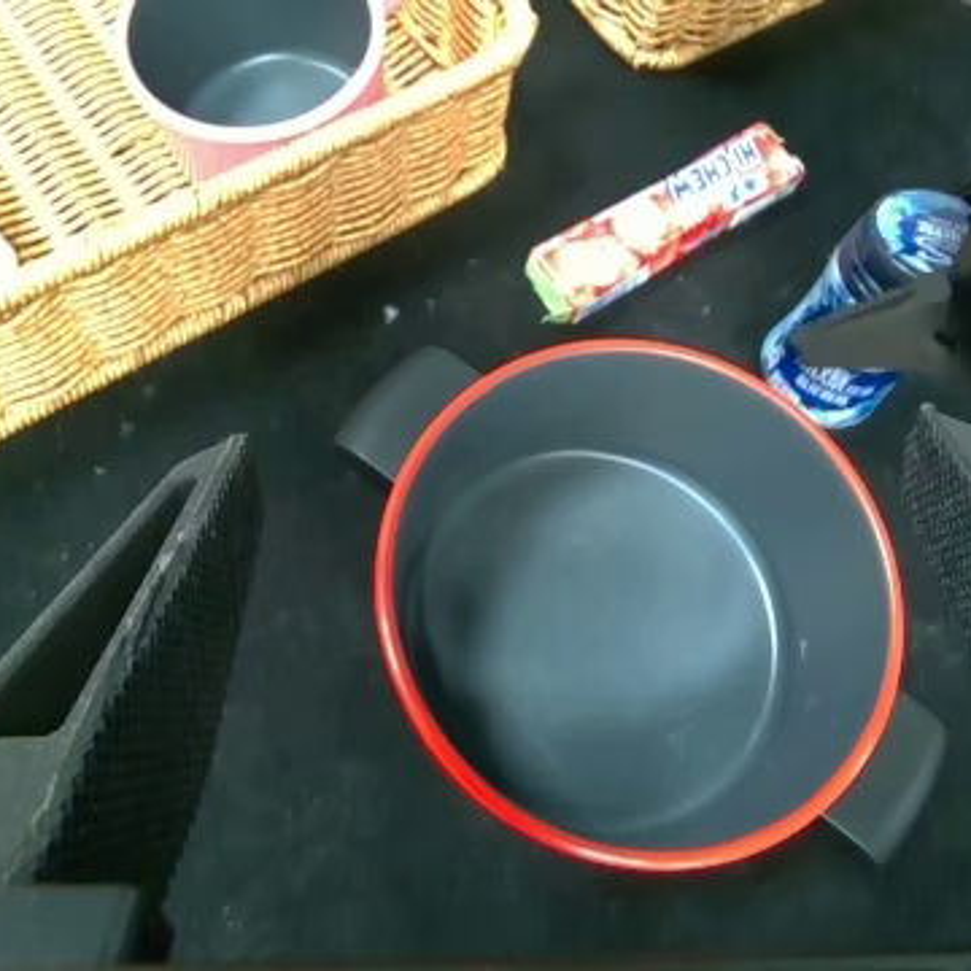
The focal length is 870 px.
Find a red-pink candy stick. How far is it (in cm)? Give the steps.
Pixel: (664, 222)
Endpoints: (645, 190), (683, 258)
Apparent size = sqrt((683 - 645)^2 + (258 - 190)^2) = 78 px
Real size: about 3.1 cm
Distance = focal length * real size / apparent size = 870 * 3.1 / 78 = 34.6 cm
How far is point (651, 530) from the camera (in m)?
0.307
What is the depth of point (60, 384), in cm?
28.7
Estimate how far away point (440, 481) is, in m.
0.269
